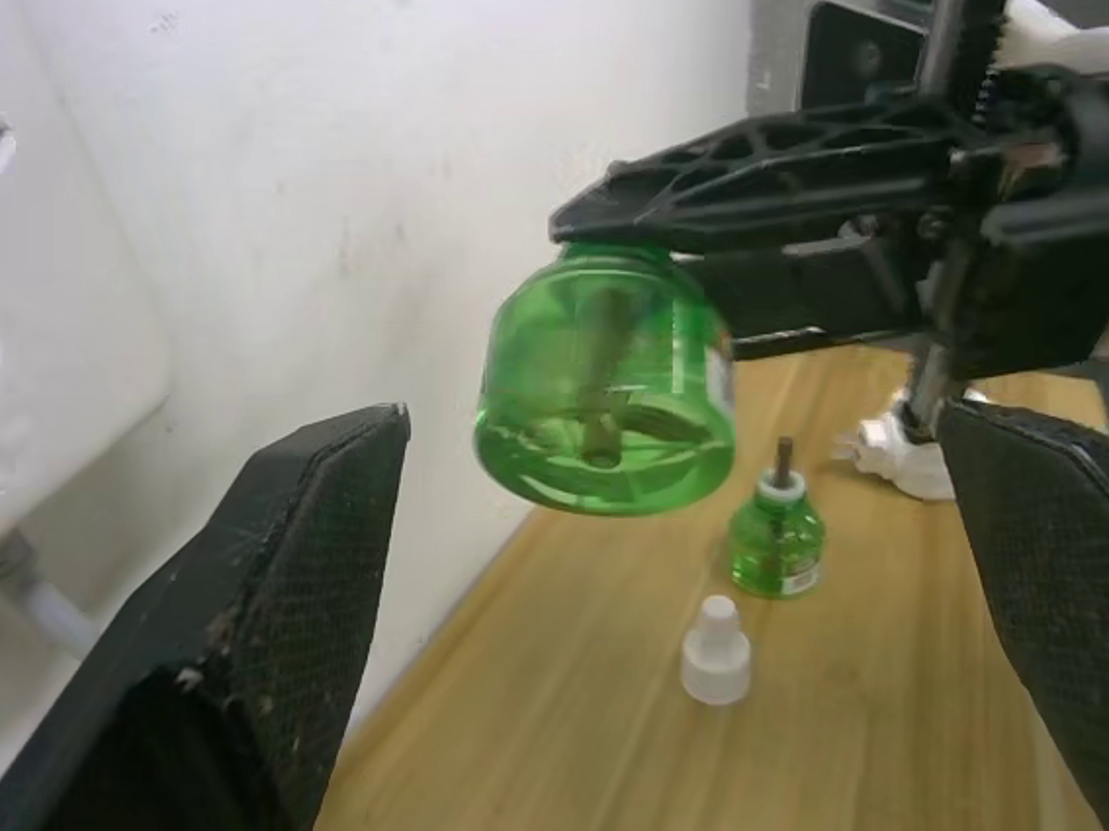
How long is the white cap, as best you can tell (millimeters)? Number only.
41
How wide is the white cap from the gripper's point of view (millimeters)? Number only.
25
